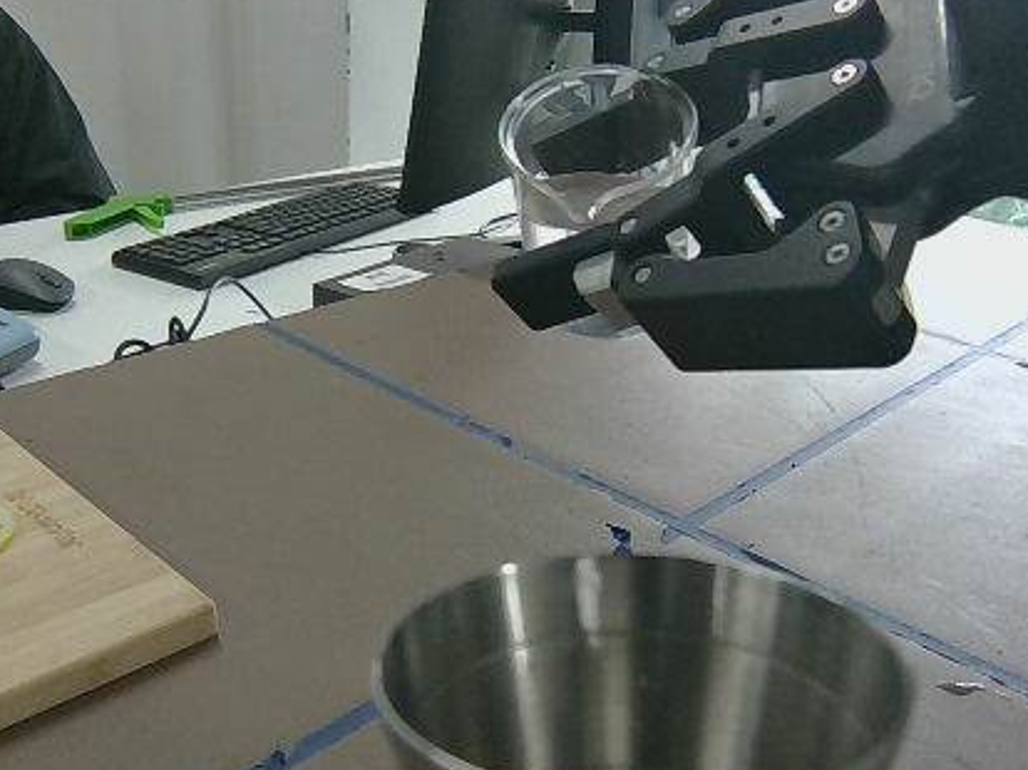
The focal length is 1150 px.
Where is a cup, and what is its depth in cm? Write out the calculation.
Location: (597, 137)
Opposite edges: (511, 173), (691, 106)
Size in pixels = √((691 − 511)² + (173 − 106)²) = 192 px
True size ≈ 4.7 cm
Depth = focal length × true size / size in pixels = 1150 × 4.7 / 192 = 28.2 cm
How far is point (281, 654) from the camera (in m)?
0.511
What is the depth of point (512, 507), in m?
0.643
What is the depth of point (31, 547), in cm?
54.7
